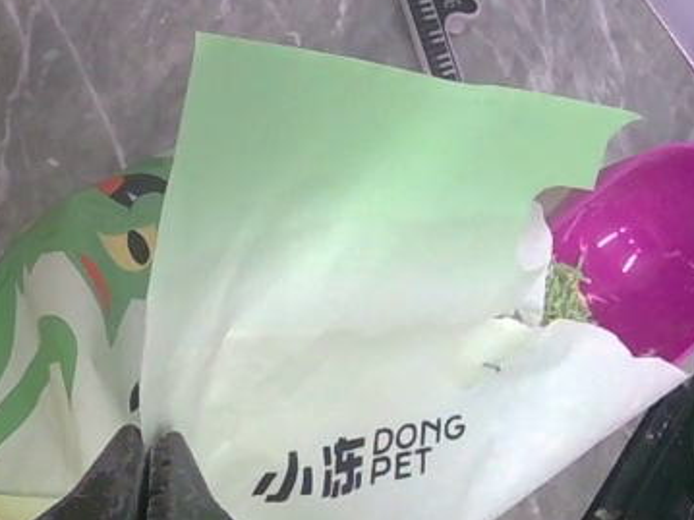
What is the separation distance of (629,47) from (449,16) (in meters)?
0.174

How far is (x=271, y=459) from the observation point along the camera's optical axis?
0.542 feet

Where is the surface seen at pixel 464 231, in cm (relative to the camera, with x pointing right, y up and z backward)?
(2.3, 0.5, -17.9)

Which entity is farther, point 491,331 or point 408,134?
point 491,331

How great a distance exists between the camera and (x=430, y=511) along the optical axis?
208 millimetres

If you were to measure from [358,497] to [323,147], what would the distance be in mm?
83

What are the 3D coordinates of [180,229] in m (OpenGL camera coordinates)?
(-0.027, 0.005, -0.135)

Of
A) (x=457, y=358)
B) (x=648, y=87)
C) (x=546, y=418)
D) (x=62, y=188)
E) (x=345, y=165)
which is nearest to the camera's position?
(x=345, y=165)

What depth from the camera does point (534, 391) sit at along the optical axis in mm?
223

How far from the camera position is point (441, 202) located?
171mm

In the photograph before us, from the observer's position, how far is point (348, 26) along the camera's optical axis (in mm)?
505

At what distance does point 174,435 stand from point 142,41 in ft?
1.091

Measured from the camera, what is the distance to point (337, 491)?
7.17 inches

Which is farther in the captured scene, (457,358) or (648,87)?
(648,87)

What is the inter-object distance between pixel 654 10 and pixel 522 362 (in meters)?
0.558

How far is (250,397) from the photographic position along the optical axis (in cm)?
15.8

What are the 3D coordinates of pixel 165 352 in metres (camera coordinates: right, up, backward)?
(-0.031, -0.016, -0.139)

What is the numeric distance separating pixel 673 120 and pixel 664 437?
0.231m

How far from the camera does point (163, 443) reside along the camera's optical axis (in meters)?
0.127

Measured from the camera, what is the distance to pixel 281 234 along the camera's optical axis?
149mm

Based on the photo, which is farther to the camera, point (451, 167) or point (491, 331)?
point (491, 331)

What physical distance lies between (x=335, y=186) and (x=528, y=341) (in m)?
0.084

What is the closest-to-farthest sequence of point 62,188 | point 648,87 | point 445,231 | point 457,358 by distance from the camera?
point 445,231, point 457,358, point 62,188, point 648,87
